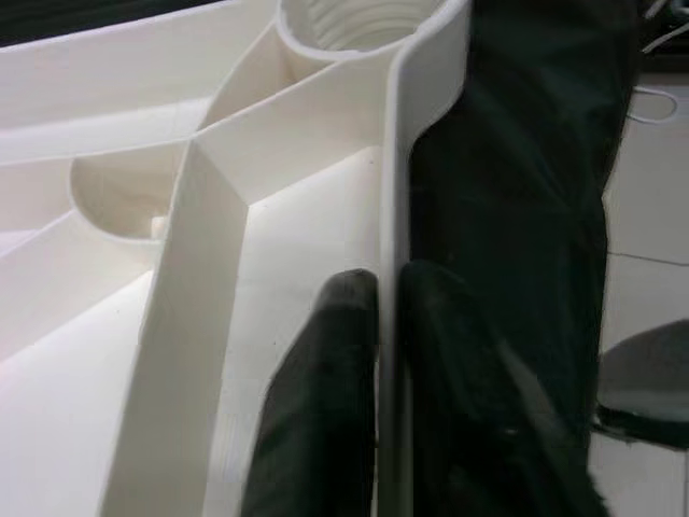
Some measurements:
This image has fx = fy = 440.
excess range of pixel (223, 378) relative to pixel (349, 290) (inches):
1.9
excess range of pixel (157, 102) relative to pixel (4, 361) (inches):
1.1
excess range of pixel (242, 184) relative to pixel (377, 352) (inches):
2.9
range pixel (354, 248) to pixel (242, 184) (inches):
1.8
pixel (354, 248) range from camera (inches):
5.3
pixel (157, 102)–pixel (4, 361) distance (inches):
4.7
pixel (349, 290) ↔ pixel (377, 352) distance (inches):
0.5
